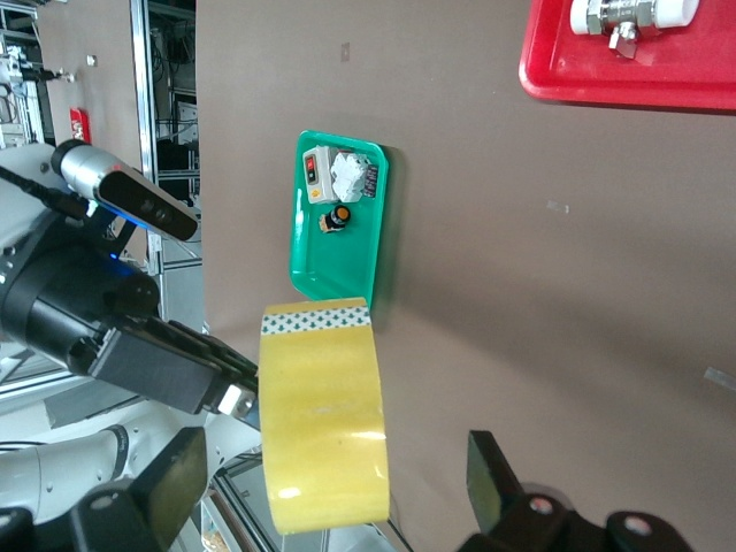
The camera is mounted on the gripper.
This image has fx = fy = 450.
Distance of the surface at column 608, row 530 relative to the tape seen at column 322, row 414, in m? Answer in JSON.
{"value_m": 0.11}
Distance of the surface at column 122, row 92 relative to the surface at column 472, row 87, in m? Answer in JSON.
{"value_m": 1.87}
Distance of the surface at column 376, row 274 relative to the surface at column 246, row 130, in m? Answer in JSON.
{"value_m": 0.57}
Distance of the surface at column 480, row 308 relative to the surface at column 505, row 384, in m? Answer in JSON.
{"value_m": 0.11}
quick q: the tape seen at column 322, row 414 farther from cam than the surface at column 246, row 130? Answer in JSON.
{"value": false}
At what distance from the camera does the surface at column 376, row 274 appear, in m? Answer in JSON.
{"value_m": 0.81}
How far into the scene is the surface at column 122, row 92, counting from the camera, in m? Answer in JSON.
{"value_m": 1.91}
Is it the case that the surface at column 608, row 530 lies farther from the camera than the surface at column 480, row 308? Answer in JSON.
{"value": false}
